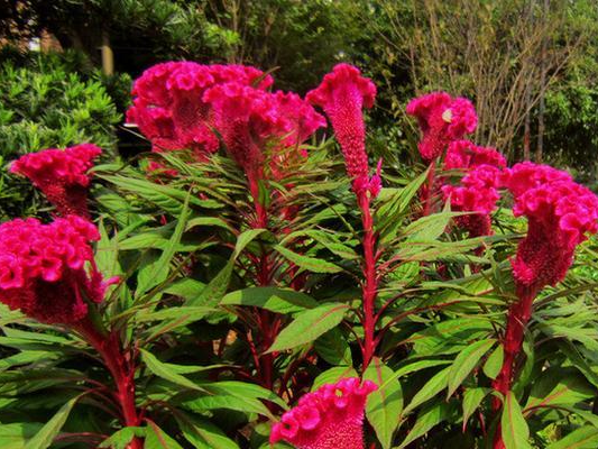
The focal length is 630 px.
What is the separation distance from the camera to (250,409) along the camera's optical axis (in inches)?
43.8

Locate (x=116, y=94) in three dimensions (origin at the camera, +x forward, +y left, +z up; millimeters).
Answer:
(3834, 1052, 756)

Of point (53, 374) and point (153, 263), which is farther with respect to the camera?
point (153, 263)

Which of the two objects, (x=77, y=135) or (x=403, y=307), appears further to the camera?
(x=77, y=135)

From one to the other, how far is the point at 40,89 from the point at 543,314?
270cm

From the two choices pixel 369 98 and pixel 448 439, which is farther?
pixel 369 98

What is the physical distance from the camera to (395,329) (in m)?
1.41

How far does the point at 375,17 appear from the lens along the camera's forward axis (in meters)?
12.4

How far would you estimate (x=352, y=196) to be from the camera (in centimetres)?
150

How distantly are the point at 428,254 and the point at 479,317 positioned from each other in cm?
15

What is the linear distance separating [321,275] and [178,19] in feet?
10.7

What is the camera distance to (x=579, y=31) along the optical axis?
483 inches

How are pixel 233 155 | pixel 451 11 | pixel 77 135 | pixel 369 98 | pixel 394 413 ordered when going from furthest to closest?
pixel 451 11
pixel 77 135
pixel 369 98
pixel 233 155
pixel 394 413

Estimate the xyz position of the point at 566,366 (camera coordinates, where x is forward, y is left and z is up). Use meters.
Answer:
(1.29, -0.57, -0.31)

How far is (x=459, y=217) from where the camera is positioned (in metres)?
1.61

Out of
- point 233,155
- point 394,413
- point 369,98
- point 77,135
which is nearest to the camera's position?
point 394,413

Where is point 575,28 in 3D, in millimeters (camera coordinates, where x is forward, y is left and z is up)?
(10879, -5006, 3567)

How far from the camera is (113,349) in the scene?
1.15 meters

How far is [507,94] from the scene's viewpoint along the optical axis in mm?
10654

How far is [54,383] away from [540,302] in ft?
3.02

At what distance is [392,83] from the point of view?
44.6 ft

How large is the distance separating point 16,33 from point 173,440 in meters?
3.67

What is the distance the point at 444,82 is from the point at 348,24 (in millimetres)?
1937
